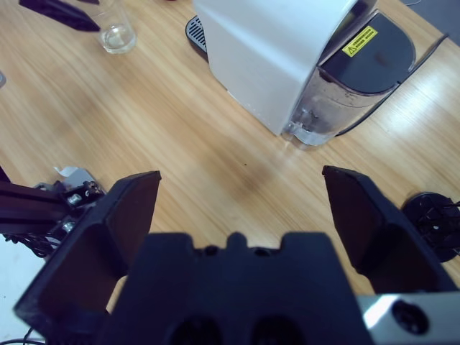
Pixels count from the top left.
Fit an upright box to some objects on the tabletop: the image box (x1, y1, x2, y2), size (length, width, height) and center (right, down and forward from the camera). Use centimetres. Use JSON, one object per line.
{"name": "clear glass cup", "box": [283, 67, 393, 148], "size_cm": [7.4, 1.9, 16.2], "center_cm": [11.8, -6.5, 28.7]}

